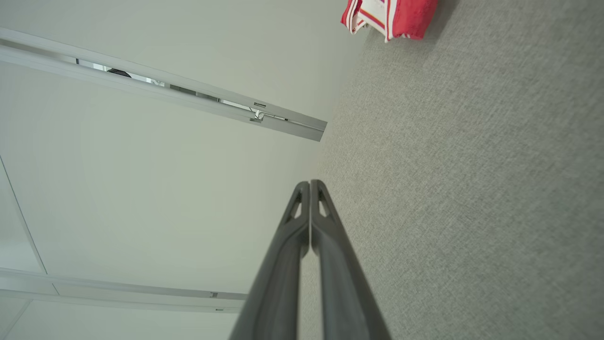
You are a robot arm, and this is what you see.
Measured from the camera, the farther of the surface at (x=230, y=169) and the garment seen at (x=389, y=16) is the surface at (x=230, y=169).
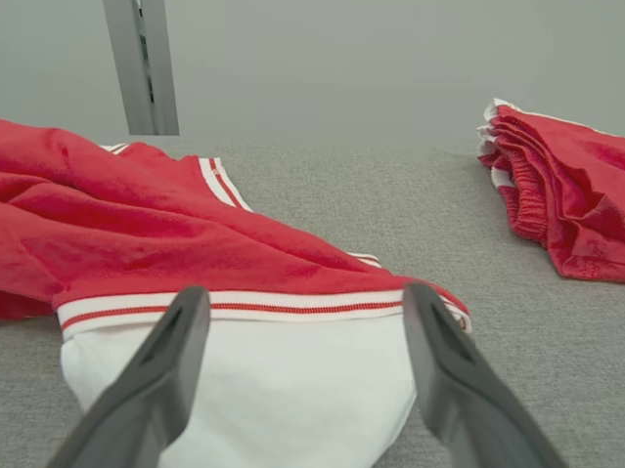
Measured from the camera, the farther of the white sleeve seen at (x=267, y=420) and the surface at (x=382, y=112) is the surface at (x=382, y=112).
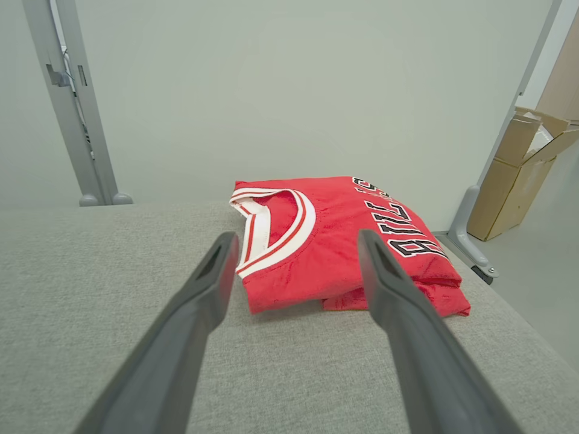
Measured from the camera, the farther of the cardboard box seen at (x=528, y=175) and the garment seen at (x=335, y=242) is the cardboard box.
